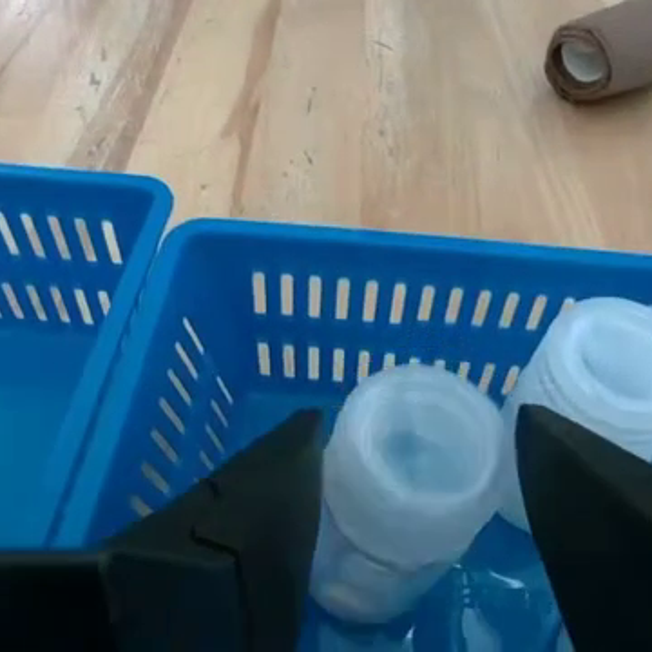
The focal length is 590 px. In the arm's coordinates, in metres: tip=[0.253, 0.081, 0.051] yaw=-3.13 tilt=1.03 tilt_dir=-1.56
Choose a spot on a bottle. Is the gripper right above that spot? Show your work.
Bottle: pixel (410, 451)
Where the gripper would land: (417, 433)
Offset right in the image ≈ -0.001 m
Offset up in the image ≈ -0.003 m
Image right, in the arm's axes = (cos(yaw), sin(yaw)) = (cos(-3.13), sin(-3.13)) = (-1.000, -0.012)
Image up, in the arm's axes = (-sin(yaw), cos(yaw)) = (0.012, -1.000)
Move = offset right * image right + offset up * image up = -0.001 * (-1.000, -0.012) + (-0.003) * (0.012, -1.000) = (0.001, 0.003) m
Target = tip + move = (0.253, 0.081) + (0.001, 0.003) = (0.254, 0.084) m
Length of the move = sqrt(0.001^2 + 0.003^2) = 0.003 m
Lined up (within 0.02 m)? 0.003 < 0.02, so yes
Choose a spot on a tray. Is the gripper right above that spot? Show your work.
Tray: pixel (214, 272)
Where the gripper would land: (417, 433)
Offset right in the image ≈ -0.045 m
Offset up in the image ≈ 0.045 m
Image right, in the arm's axes = (cos(yaw), sin(yaw)) = (cos(-3.13), sin(-3.13)) = (-1.000, -0.012)
Image up, in the arm's axes = (-sin(yaw), cos(yaw)) = (0.012, -1.000)
Move = offset right * image right + offset up * image up = -0.045 * (-1.000, -0.012) + 0.045 * (0.012, -1.000) = (0.046, -0.044) m
Target = tip + move = (0.253, 0.081) + (0.046, -0.044) = (0.299, 0.037) m
Length of the move = sqrt(0.046^2 + (-0.044)^2) = 0.064 m
Lined up (within 0.02 m)? 0.064 >= 0.02, so no
